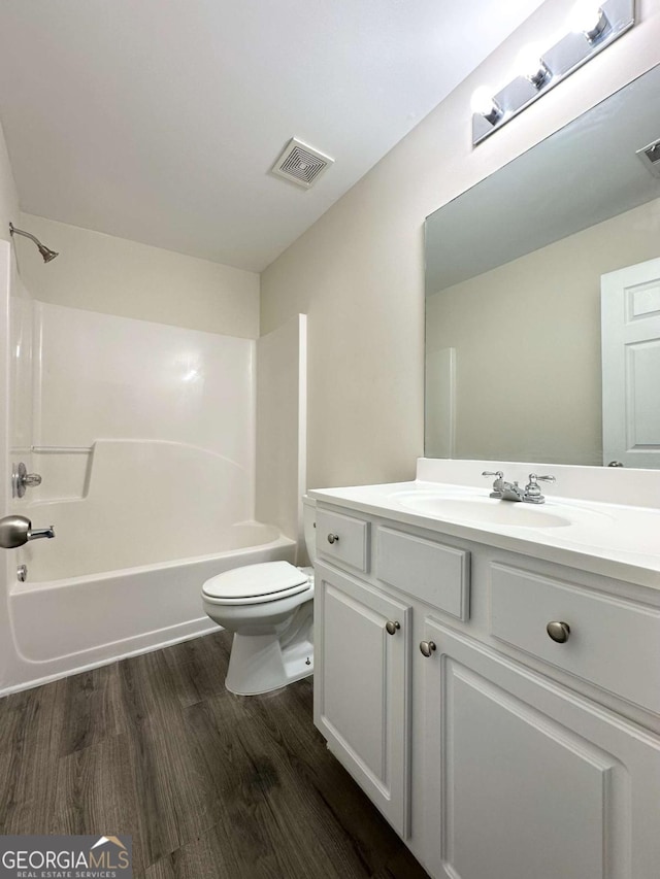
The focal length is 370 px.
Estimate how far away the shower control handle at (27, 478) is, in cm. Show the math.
Opposite edges: (21, 462), (21, 498)
Real span ≈ 16.4 cm
Span in the image = 498 - 462 = 36 px
Distance from the camera = focal length · real span / span in the image = 370 · 16.4 / 36 = 168.6 cm
